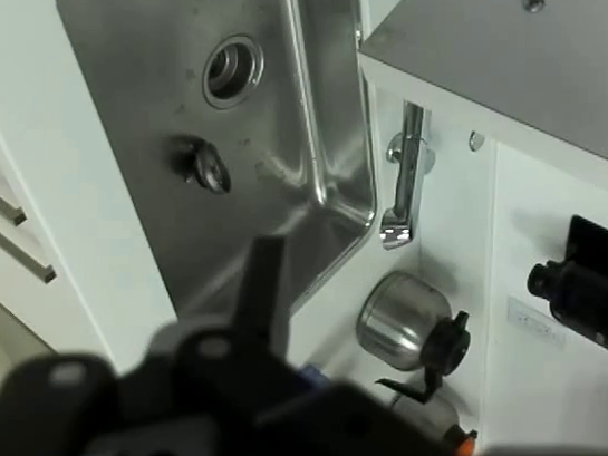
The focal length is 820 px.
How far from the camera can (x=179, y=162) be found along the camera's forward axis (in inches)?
46.62

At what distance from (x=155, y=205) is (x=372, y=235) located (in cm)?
42.2

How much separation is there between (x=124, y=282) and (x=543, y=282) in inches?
28.03

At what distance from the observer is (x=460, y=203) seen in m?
1.41

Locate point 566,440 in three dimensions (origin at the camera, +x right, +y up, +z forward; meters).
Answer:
(0.551, -0.446, 1.718)

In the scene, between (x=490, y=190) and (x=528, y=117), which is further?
(x=490, y=190)

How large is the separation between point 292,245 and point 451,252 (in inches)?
12.27

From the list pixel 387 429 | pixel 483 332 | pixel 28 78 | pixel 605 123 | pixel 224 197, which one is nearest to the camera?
pixel 387 429

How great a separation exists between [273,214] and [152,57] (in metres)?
0.43

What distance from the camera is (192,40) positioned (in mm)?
1099

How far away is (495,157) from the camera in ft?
4.14

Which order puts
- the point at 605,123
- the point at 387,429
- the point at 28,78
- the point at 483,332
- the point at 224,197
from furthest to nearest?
the point at 483,332 → the point at 224,197 → the point at 28,78 → the point at 605,123 → the point at 387,429

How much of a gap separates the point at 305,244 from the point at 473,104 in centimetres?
113.9

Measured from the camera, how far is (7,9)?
0.70m

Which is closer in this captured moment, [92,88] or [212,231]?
[92,88]

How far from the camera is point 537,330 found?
1517 mm

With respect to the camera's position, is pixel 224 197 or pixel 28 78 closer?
pixel 28 78

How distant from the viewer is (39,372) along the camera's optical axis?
0.360 ft

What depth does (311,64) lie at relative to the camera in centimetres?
123.9

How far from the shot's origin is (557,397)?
1.63 metres

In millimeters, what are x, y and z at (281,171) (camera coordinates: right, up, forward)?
(-36, 96, 1374)

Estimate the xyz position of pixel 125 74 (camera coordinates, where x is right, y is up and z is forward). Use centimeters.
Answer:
(-21.9, 19.0, 101.2)

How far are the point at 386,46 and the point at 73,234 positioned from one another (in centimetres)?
62.4
